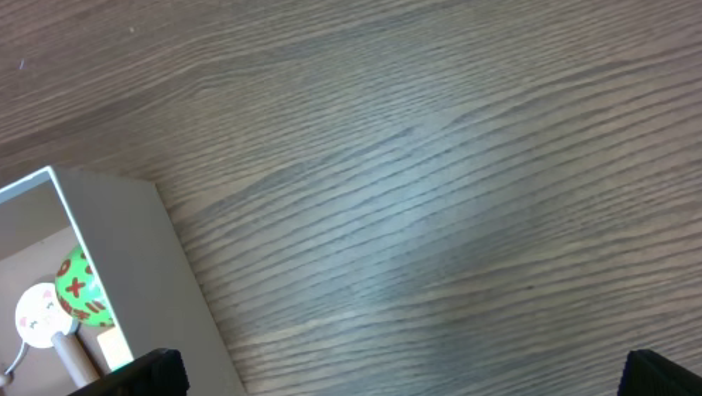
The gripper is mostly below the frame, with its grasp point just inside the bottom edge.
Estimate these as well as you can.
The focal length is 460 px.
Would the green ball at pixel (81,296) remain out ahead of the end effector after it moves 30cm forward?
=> no
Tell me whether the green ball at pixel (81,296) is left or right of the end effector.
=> left
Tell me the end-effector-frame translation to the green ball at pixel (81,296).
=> left by 20.8cm; down by 10.5cm; forward by 17.4cm
